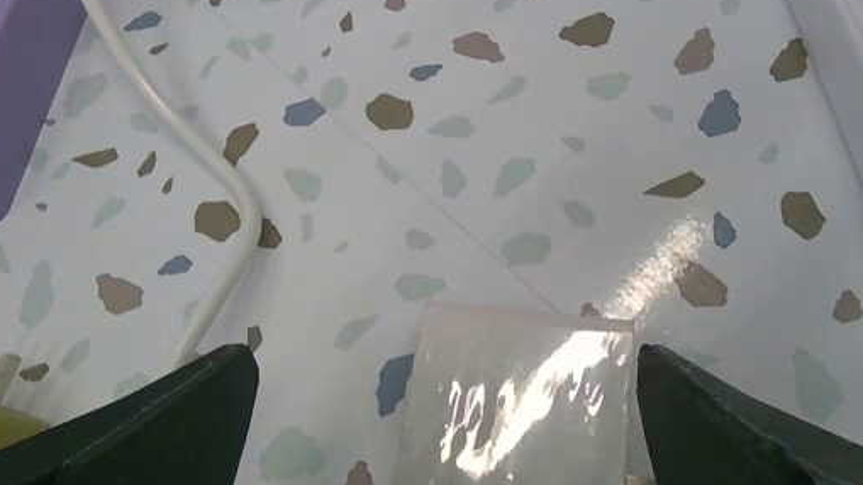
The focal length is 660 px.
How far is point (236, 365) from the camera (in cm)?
13.6
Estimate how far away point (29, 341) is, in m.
0.220
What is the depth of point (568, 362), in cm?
16.3
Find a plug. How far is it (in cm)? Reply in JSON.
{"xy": [523, 424], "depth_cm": 15.9}
